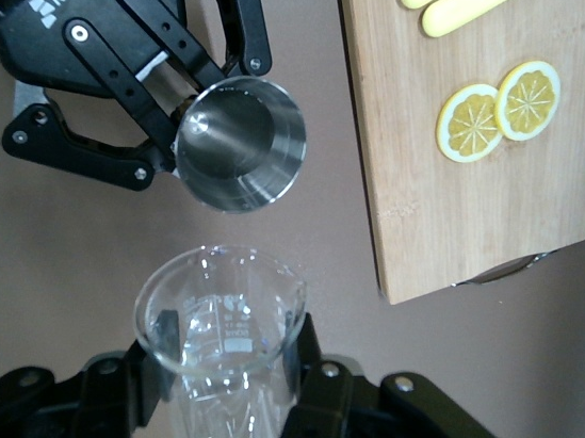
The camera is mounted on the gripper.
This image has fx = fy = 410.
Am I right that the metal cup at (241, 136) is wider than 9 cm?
no
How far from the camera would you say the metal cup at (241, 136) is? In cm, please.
16
